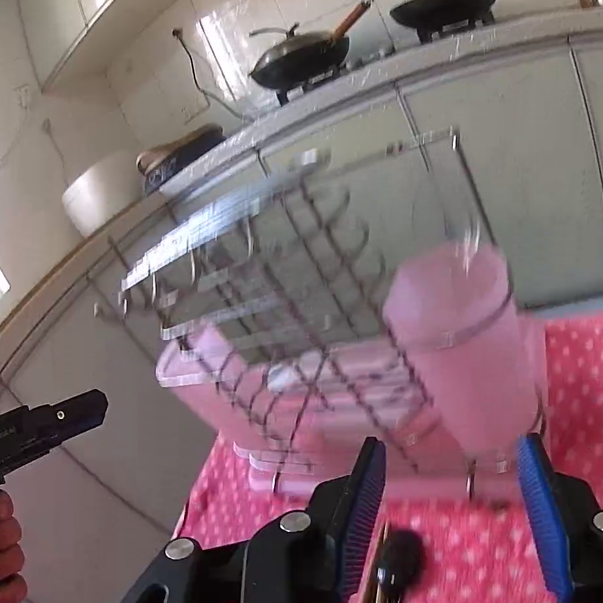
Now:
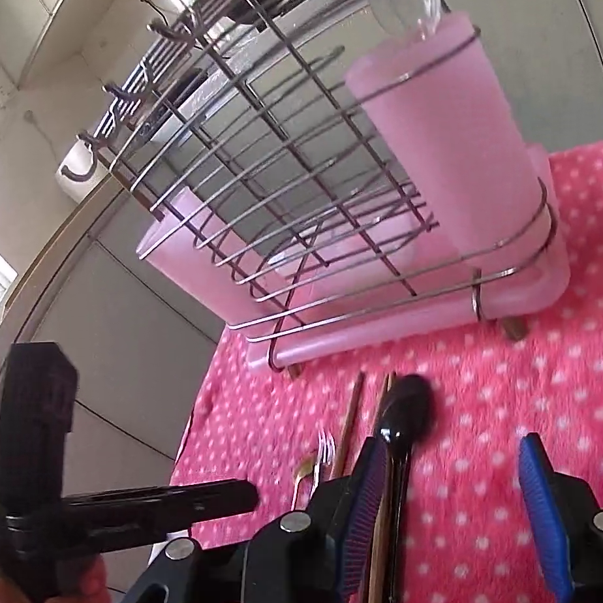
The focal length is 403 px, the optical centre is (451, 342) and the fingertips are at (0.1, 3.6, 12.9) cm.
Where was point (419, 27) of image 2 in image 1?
[456, 257]
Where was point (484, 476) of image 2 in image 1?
out of view
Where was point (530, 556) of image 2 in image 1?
out of view
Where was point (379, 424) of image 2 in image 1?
[376, 564]
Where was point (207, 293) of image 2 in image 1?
[220, 423]
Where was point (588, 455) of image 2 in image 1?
out of view
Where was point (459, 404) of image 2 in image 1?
[446, 561]
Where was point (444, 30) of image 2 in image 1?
[482, 293]
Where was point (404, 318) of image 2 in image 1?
[405, 483]
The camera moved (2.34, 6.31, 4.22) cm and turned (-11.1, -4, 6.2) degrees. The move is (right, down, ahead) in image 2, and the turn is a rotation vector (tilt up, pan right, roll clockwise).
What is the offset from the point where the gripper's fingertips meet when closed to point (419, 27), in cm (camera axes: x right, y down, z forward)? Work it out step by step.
Match in image 1: (456, 257)
Lens distortion: too large to triangulate
Depth by eye ~ 13.7 cm
Right of the camera ~ -1.4 cm
Down from the camera ~ -13.9 cm
Offset = (right, down, depth) - fingertips = (-1.4, -13.9, 13.7) - (0.1, 3.6, 12.9) = (-1.5, -17.5, 0.8) cm
If I closed now, would that point be between the fingertips? no
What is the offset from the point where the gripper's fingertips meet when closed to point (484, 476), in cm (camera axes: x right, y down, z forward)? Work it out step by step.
Match in image 1: out of view, so can't triangulate
Depth by eye ~ 19.6 cm
Right of the camera ~ 1.7 cm
Down from the camera ~ 6.8 cm
Offset = (right, down, depth) - fingertips = (1.7, 6.8, 19.6) - (0.1, 3.6, 12.9) = (1.6, 3.2, 6.7) cm
If I closed now, would that point be between the fingertips? no
